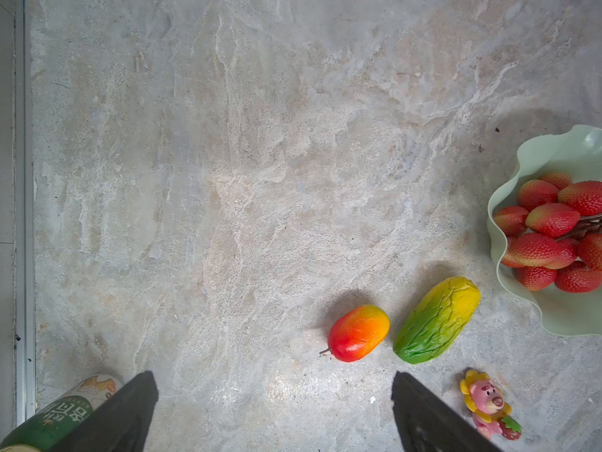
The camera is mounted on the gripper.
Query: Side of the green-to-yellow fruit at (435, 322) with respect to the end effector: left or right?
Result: To line up with the green-to-yellow fruit at (435, 322), the gripper must shift right.
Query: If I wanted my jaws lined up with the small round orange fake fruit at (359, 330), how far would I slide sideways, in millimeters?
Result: The arm's lateral step to align the jaws with the small round orange fake fruit at (359, 330) is 102 mm to the right.
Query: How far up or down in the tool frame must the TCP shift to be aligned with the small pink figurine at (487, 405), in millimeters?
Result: In the gripper's own frame, the vertical correction needed to align with the small pink figurine at (487, 405) is 227 mm down.
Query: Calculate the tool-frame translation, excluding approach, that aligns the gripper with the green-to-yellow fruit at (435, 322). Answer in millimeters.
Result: To line the gripper up with the green-to-yellow fruit at (435, 322) in its own frame, it should move 192 mm to the right and 132 mm down.
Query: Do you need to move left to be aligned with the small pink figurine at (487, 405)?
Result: No.
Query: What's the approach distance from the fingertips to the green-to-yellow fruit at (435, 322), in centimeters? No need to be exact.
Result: For the fingertips to be even with the green-to-yellow fruit at (435, 322), the arm must advance 16 cm.
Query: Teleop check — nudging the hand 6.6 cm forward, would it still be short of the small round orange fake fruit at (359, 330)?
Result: Yes.
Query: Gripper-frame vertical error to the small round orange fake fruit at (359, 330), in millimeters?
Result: The TCP, moving up or down in the end effector's frame to center on the small round orange fake fruit at (359, 330), needs to go 138 mm down.
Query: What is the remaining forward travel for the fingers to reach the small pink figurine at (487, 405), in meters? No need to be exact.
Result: The along-axis distance from the fingertips to the small pink figurine at (487, 405) works out to 0.13 m.
